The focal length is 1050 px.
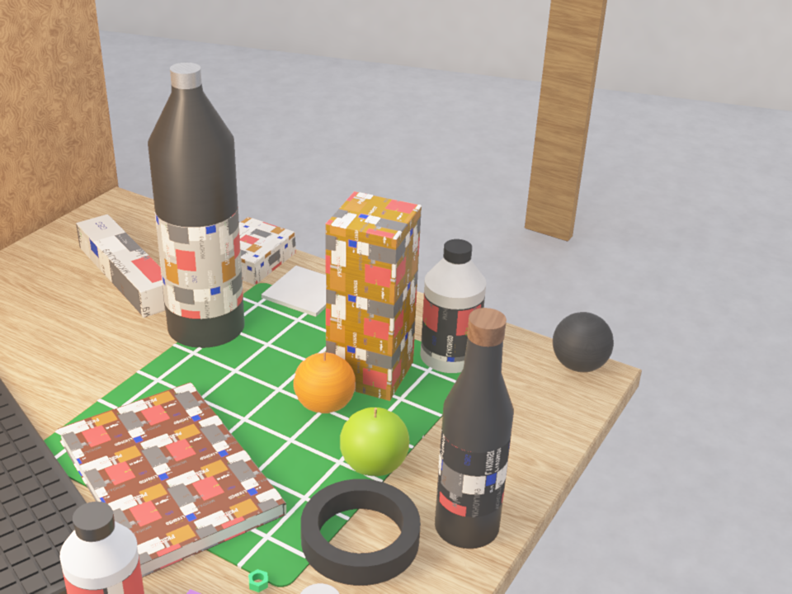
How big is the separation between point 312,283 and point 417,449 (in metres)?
0.31

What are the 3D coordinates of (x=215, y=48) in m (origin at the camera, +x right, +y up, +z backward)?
(-0.743, 1.026, -4.326)

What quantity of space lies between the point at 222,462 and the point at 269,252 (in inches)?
14.39

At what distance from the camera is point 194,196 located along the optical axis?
3.502 ft

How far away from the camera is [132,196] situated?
1465mm

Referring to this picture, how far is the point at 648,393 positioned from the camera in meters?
2.52

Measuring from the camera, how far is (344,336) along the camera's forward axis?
3.547 feet

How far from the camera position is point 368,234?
1.00 m

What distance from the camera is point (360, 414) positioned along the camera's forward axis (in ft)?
3.27

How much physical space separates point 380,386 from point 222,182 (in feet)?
0.88

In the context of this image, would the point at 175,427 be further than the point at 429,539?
Yes

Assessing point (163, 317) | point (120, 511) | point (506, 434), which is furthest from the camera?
point (163, 317)

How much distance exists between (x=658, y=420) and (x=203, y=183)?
1.64m

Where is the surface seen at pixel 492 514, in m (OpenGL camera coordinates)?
(0.086, -0.192, -0.926)

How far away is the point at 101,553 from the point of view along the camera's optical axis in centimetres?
79.2

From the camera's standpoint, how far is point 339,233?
3.334 ft

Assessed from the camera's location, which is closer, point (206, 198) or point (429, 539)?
point (429, 539)
